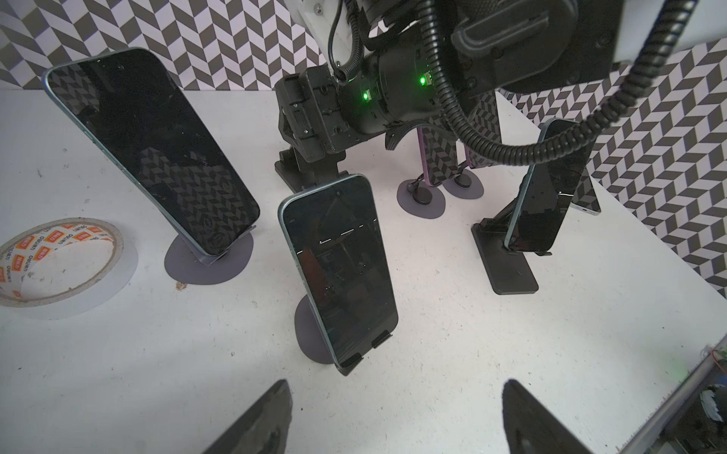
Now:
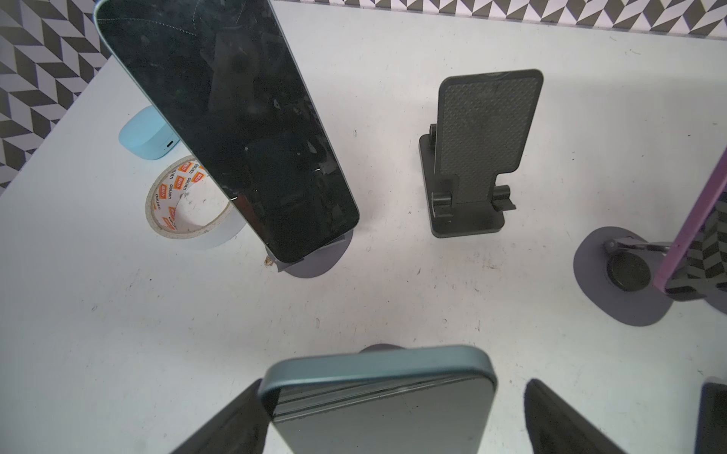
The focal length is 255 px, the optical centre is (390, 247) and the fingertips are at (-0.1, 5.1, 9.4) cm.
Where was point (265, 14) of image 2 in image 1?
[175, 86]
